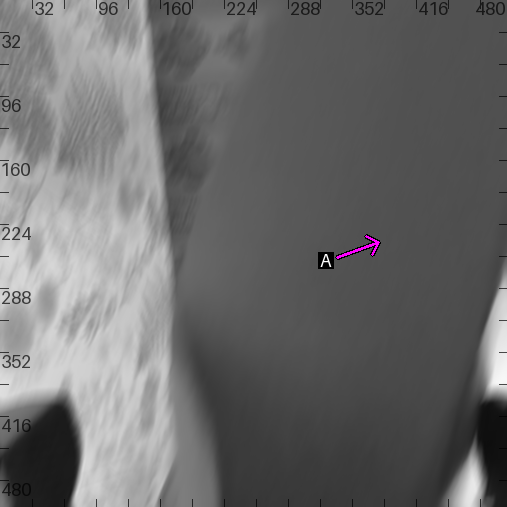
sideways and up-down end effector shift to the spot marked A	Right 2 centimetres; up 2 centimetres.
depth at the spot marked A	10 centimetres.
